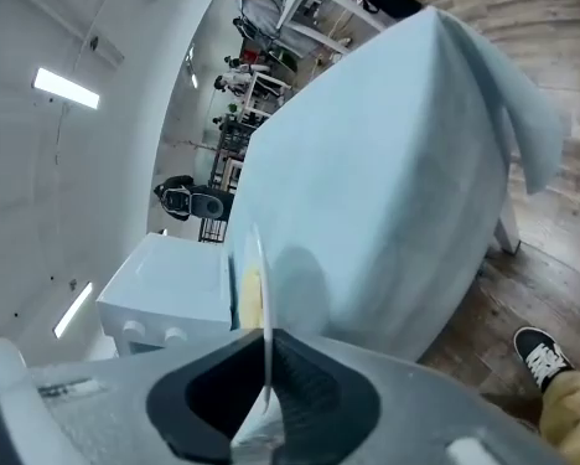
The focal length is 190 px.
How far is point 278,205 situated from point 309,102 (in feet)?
0.498

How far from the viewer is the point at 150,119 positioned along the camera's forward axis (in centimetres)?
262.4

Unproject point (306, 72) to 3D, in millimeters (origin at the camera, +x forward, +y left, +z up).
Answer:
(2385, -307, 2459)

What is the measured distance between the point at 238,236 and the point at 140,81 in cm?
422.5

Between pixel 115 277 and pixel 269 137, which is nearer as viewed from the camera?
pixel 115 277

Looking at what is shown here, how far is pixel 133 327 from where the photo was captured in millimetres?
225

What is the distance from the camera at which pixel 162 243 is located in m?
0.447

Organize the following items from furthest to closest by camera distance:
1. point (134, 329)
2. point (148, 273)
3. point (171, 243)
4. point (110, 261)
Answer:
point (110, 261) → point (171, 243) → point (148, 273) → point (134, 329)

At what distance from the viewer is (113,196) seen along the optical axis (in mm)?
2757

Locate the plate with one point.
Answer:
(252, 275)

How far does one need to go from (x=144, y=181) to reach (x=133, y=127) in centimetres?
108.7

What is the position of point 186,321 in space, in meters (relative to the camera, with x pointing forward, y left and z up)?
(0.272, 0.175, -0.154)

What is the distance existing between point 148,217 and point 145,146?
1405 mm

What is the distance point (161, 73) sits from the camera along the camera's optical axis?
7.822ft

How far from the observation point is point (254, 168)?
52.0cm

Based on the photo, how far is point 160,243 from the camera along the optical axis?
0.443 meters

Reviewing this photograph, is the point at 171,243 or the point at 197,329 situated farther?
the point at 171,243

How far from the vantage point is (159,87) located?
2469 millimetres
